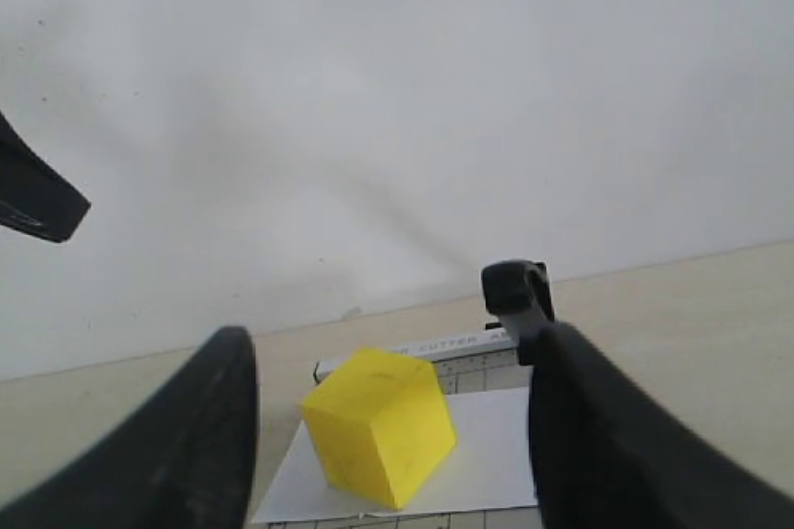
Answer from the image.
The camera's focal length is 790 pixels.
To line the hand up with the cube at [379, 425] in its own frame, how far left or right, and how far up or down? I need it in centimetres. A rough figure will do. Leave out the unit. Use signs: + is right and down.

[-1, 22]

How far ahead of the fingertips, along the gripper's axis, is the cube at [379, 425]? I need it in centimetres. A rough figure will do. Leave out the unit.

26

